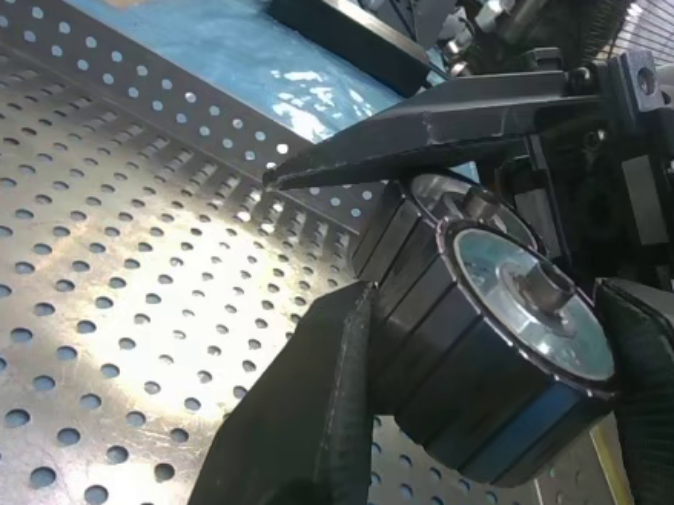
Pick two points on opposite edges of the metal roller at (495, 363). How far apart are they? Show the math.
Real span ≈ 3.9 cm
Opposite edges: (390, 269), (575, 435)
Apparent span = √((575 − 390)² + (435 − 269)²) = 249 px
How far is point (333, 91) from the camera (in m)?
0.562
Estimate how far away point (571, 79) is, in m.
0.141
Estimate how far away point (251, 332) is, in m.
0.255
